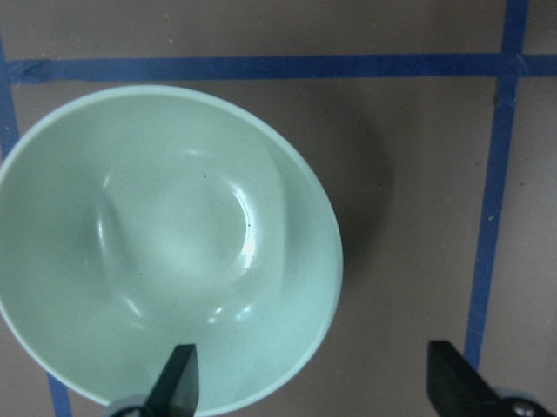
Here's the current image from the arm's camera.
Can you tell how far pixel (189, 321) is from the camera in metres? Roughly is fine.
Approx. 0.20 m
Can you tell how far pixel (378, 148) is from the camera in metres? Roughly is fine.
Approx. 0.20 m
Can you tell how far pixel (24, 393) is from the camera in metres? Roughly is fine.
Approx. 0.24 m
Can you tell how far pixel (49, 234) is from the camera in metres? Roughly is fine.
Approx. 0.17 m
